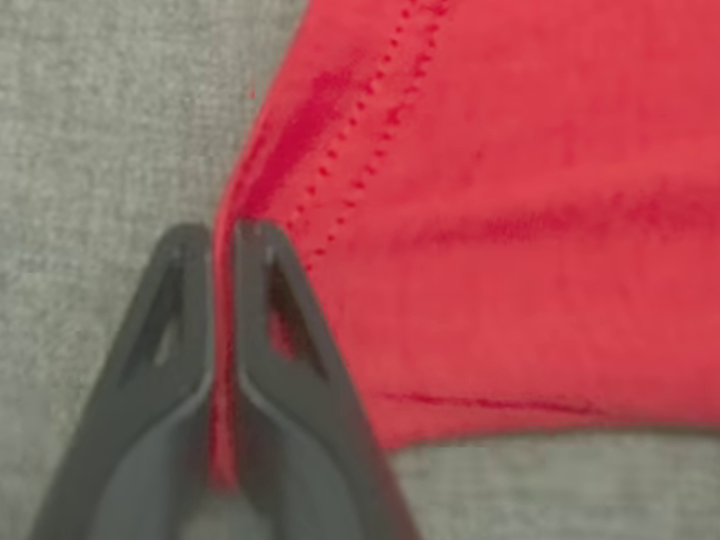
<question>Along the viewing direction, how far away is pixel <435, 257> in cm? No need to be exact. Tell me briefly.</question>
<answer>The picture puts pixel <435, 257> at a depth of 11 cm.</answer>
<question>depth from camera for pixel <497, 17>
Measure in cm. No need to be exact. Tell me briefly.</question>
<answer>Looking through the camera, pixel <497, 17> is about 12 cm away.</answer>
<question>What distance is pixel <570, 291> from the camera at in cm? No need to be exact. Use a full sentence.</question>
<answer>Relative to the camera, pixel <570, 291> sits at a depth of 11 cm.</answer>
<question>Depth to pixel <606, 268>, please. Measure in cm. No need to be exact. Use a full sentence.</question>
<answer>In this image, the depth of pixel <606, 268> is roughly 12 cm.</answer>
<question>Find the depth of pixel <200, 6>. Measure in cm. No need to be exact. Tell me briefly.</question>
<answer>The camera depth at pixel <200, 6> is 11 cm.</answer>
<question>Range to pixel <222, 157> in cm? No need to be exact. Tell me briefly.</question>
<answer>Looking through the camera, pixel <222, 157> is about 11 cm away.</answer>
<question>Give me the range from the camera to pixel <370, 119>. Measure in cm. No need to be exact. Use a full sentence.</question>
<answer>From the look of it, pixel <370, 119> is 11 cm from the camera.</answer>
